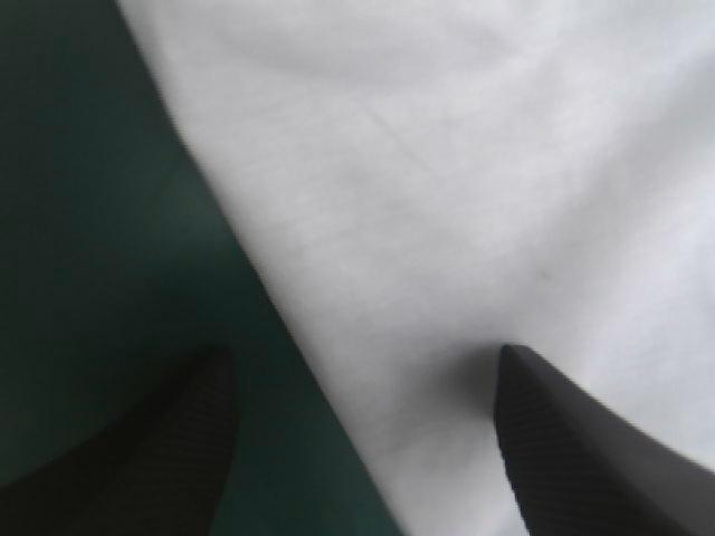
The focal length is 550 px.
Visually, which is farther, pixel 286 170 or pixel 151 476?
pixel 286 170

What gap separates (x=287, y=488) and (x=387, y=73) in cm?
9.6

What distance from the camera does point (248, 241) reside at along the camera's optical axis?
0.12m

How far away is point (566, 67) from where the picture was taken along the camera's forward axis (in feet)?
0.38

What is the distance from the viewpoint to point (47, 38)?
10.6 centimetres

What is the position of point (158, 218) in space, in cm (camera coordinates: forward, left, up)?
(11.5, 4.1, 0.5)

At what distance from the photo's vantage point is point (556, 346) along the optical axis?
128 millimetres

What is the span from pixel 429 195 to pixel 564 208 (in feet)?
0.10

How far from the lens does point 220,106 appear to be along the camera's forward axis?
0.11m

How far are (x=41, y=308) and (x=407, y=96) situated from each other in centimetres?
8.8

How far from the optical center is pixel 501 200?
0.393 ft

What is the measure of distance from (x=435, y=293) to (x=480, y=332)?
0.047 ft

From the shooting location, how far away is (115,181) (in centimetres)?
11.2

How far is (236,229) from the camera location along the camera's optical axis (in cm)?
11.5

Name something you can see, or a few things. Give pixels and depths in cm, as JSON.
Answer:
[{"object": "T-shirt", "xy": [447, 168], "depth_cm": 11.7}]

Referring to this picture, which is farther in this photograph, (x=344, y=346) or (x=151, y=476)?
(x=344, y=346)

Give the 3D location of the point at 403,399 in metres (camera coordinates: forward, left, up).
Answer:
(0.127, -0.011, -0.036)
